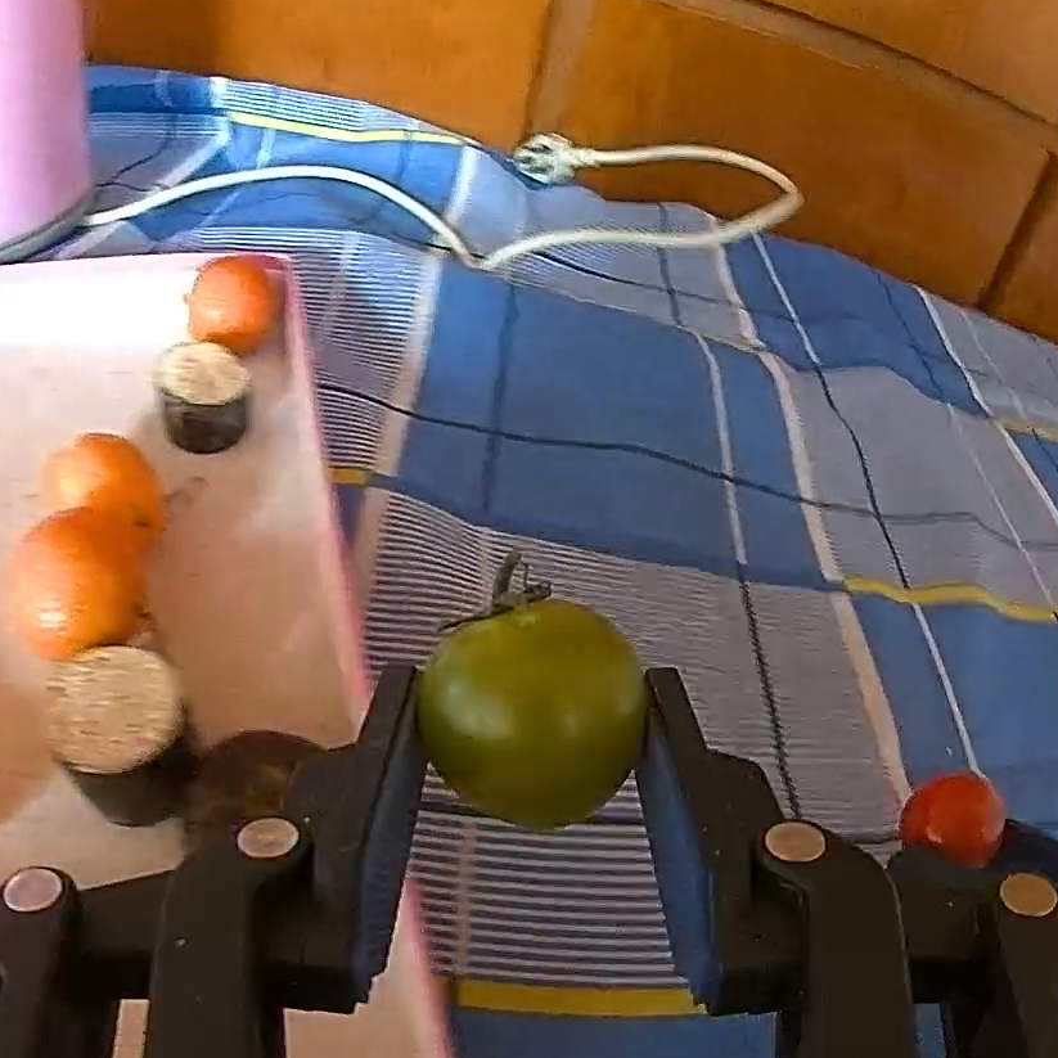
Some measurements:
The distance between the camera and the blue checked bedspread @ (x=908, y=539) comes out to 0.313 metres.
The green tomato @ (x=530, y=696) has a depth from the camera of 0.099 metres.
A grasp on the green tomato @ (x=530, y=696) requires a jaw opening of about 0.032 metres.
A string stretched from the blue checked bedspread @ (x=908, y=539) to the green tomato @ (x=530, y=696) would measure 0.269 metres.
